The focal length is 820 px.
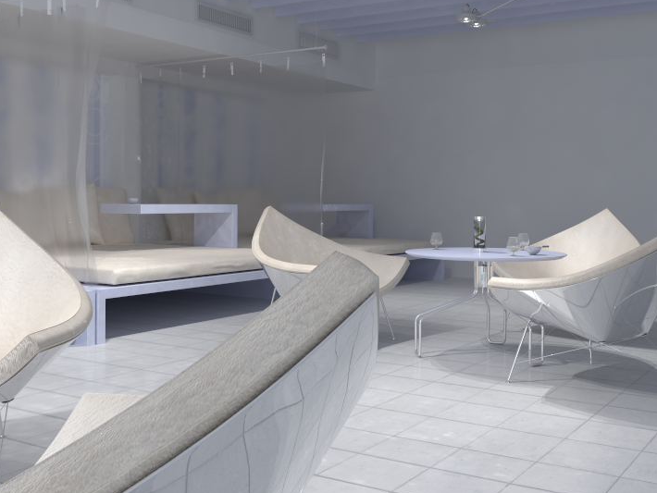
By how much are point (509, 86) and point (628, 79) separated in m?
1.16

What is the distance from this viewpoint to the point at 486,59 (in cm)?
823

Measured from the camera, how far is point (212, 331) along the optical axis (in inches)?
196

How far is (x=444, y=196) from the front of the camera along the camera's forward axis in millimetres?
8554

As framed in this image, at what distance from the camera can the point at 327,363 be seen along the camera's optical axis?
71cm

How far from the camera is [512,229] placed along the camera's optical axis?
26.8 feet

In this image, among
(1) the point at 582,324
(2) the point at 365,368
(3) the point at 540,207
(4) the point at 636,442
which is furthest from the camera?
(3) the point at 540,207

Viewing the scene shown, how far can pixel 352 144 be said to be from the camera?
914 centimetres

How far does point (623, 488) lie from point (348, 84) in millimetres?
6682

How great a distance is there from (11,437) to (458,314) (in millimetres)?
3539

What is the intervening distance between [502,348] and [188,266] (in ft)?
6.45

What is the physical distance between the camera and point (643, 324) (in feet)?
11.6

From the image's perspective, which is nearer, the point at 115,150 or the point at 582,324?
the point at 582,324

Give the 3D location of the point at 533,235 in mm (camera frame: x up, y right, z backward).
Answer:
(110, 2023, -8054)

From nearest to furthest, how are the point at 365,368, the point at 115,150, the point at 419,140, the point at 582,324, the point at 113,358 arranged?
the point at 365,368 → the point at 582,324 → the point at 113,358 → the point at 115,150 → the point at 419,140

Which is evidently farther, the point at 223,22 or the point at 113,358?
the point at 223,22

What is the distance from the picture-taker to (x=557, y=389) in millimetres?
3500

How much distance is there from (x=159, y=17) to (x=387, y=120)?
333 cm

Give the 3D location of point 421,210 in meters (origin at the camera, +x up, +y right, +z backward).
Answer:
(0.38, 0.99, -8.71)

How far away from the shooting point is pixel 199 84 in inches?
273

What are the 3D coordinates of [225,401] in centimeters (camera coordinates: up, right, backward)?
(-12, -8, -63)

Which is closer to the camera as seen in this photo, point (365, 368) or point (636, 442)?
point (365, 368)

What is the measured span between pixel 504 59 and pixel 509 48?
117mm
